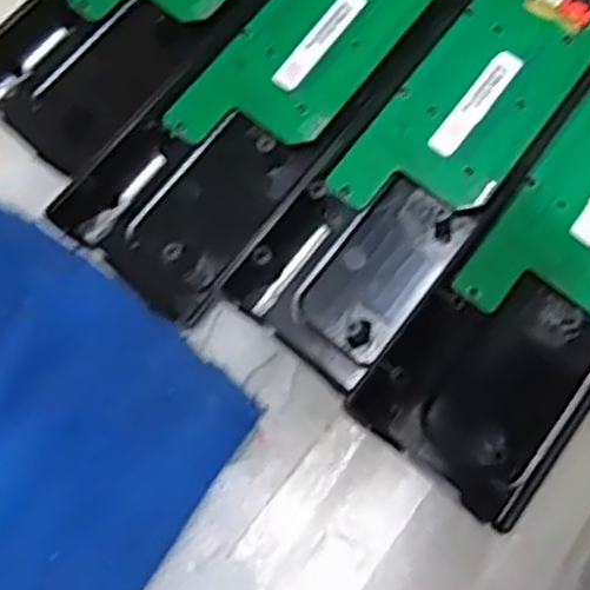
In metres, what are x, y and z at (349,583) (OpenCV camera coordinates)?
(0.020, 0.091, 0.281)

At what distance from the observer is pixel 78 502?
0.307 m

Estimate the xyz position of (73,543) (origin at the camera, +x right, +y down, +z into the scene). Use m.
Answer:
(-0.070, 0.079, 0.306)

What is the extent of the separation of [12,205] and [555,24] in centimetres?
22.4

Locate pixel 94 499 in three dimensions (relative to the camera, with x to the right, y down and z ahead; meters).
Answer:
(-0.064, 0.066, 0.307)

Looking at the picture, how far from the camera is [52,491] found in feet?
1.017

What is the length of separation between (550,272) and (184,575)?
0.157 metres

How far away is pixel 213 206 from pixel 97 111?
0.061m

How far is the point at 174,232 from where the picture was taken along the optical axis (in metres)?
0.316

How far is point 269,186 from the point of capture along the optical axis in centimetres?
31.3

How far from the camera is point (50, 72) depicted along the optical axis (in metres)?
0.338

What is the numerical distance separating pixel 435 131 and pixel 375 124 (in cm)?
2.4

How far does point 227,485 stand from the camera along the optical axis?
298 mm

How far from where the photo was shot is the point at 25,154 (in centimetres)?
33.2

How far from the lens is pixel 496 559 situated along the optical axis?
0.899 feet

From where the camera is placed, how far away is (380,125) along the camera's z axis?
0.982ft

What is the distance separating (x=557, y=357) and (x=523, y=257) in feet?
0.120
